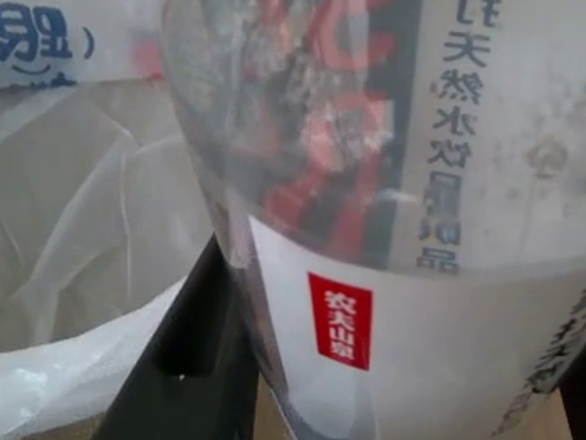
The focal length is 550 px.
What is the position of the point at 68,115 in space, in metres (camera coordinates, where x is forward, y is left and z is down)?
(0.257, 0.099, -0.047)

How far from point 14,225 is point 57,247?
19mm

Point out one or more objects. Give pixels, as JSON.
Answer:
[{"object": "bottle", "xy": [465, 185]}]

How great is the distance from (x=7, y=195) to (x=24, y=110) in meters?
0.041

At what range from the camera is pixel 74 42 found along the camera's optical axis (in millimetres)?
259

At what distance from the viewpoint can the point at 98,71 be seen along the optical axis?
0.887 feet

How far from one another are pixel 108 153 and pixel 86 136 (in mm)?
11

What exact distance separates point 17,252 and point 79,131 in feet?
0.199

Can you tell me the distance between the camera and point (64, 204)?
244 mm

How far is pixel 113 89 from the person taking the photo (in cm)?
27.4

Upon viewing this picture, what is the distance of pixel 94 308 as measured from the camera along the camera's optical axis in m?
0.247

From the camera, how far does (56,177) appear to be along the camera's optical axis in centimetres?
24.4

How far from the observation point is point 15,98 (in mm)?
249

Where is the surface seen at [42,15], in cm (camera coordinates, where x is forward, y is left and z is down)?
(24.8, 10.6, -8.7)

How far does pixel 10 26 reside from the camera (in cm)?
24.1
